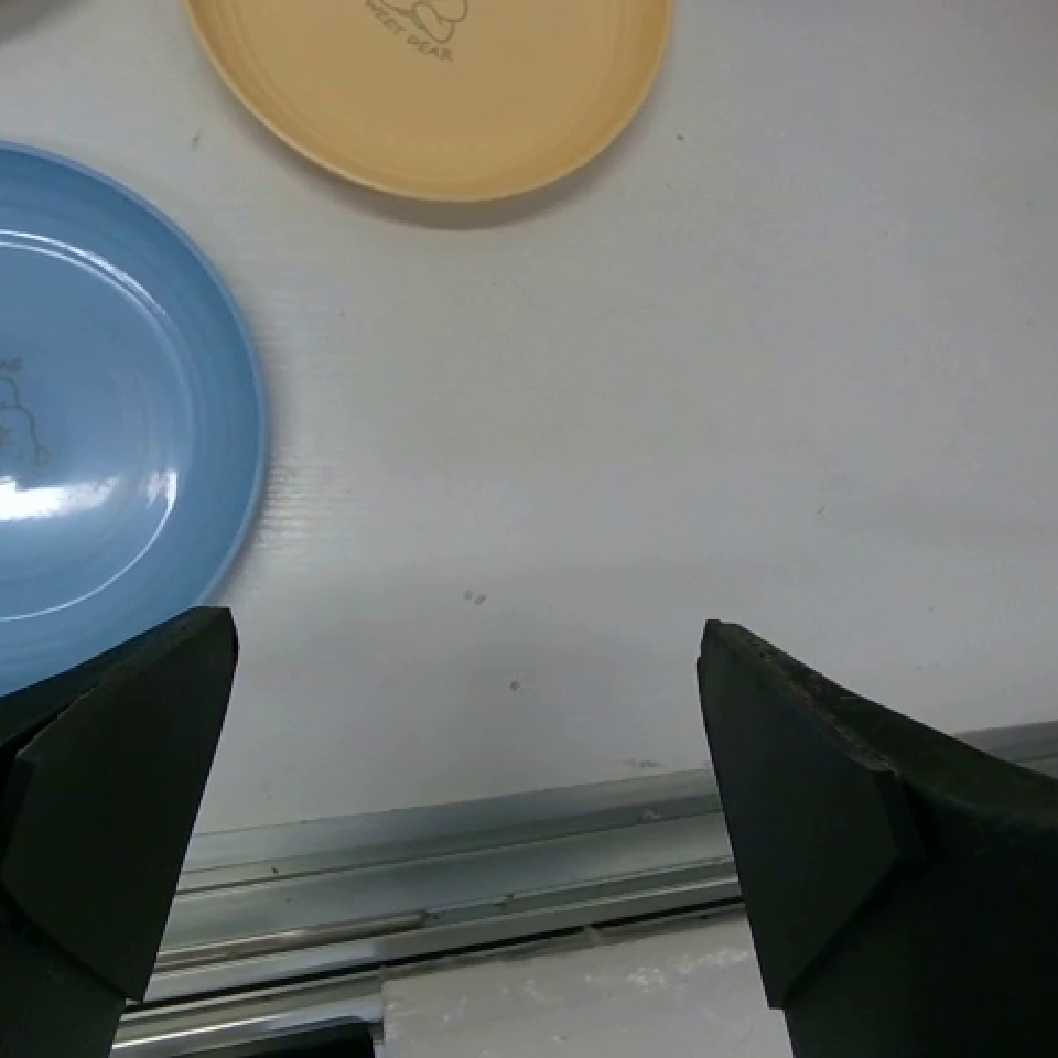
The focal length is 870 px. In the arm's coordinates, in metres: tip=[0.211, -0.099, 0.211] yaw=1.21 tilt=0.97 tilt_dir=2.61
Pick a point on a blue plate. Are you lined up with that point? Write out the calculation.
Blue plate: at (27, 397)
Spot straight below the gripper: (361, 610)
Error right in the picture ≈ -0.124 m
Error up in the picture ≈ 0.077 m
Picture right, in the arm's axes = (cos(yaw), sin(yaw)) = (cos(1.21), sin(1.21)) = (0.353, 0.936)
Picture up, in the arm's axes = (-sin(yaw), cos(yaw)) = (-0.936, 0.353)
Move = error right × picture right + error up × picture up = -0.124 × (0.353, 0.936) + 0.077 × (-0.936, 0.353) = (-0.116, -0.089) m
New position = tip + move = (0.211, -0.099) + (-0.116, -0.089) = (0.095, -0.188) m
Distance to move = √((-0.116)² + (-0.089)²) = 0.146 m
Lined up (within 0.02 m)? 0.146 ≥ 0.02, so no
